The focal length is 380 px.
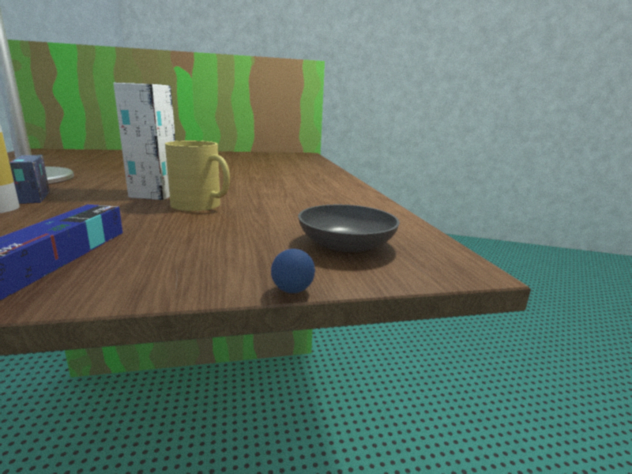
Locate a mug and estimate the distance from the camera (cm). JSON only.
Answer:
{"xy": [195, 174], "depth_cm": 59.7}

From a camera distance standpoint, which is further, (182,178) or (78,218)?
(182,178)

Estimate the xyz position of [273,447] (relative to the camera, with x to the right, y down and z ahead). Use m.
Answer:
(-0.137, 0.682, 1.218)

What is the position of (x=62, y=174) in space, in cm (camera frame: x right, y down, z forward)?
(-52.2, -12.9, 77.5)

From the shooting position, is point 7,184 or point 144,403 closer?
point 7,184

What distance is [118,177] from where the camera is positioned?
834 millimetres

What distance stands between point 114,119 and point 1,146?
722mm

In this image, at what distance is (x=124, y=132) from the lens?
63.7 centimetres

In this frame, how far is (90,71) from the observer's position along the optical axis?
114.7 centimetres

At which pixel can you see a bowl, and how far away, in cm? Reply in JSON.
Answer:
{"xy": [347, 223], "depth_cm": 54.2}

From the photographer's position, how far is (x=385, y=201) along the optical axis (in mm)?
732

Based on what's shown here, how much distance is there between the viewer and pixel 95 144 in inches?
47.92

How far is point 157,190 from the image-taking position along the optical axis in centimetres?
66.5

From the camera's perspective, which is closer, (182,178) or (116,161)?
(182,178)

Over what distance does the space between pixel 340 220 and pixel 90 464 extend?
1.171 m

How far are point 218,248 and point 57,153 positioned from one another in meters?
0.944

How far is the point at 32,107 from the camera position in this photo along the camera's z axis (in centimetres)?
114.7

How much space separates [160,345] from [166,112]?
44.78 inches

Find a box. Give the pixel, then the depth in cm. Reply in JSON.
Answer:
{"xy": [145, 137], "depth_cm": 63.5}

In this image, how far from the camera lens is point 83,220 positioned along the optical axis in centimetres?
43.2
